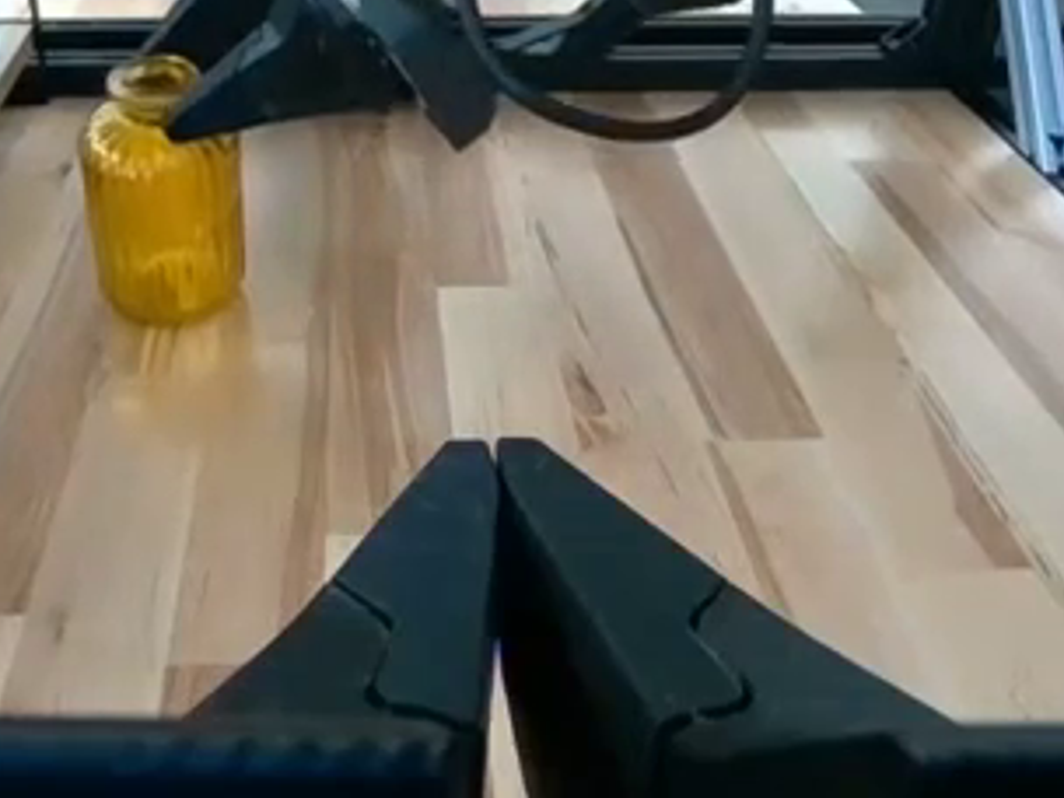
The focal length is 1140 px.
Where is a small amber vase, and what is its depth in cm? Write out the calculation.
Position in the image: (162, 183)
Opposite edges: (155, 57), (169, 323)
Apparent span = sqrt((169 - 155)^2 + (323 - 57)^2) = 266 px
True span ≈ 10.5 cm
Depth = focal length * true span / apparent span = 1140 * 10.5 / 266 = 45.0 cm
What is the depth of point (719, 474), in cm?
38.8
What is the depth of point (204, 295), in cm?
46.0
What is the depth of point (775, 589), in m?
0.344
